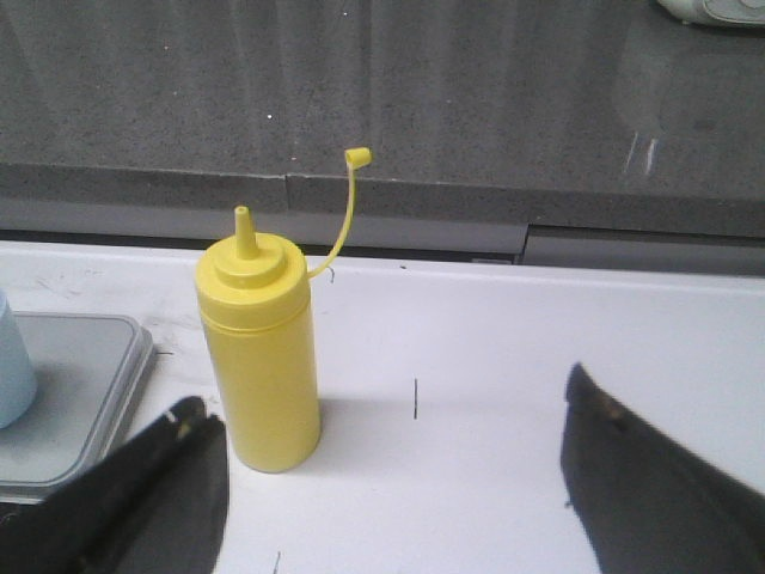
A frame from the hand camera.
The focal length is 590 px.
Question: Putting the cup at 17,376 and the yellow bottle at 254,292 in a lunchbox without changing their sideways order in the image, on which side does the yellow bottle at 254,292 end up: right or left?
Answer: right

Question: If this image were split down the middle into two tiles, which tile would lack the cup at 17,376, right or left?
Answer: right

Question: To set a cup down as far from the yellow bottle at 254,292 as possible, which side of the image should it go on, left or right?
Answer: right

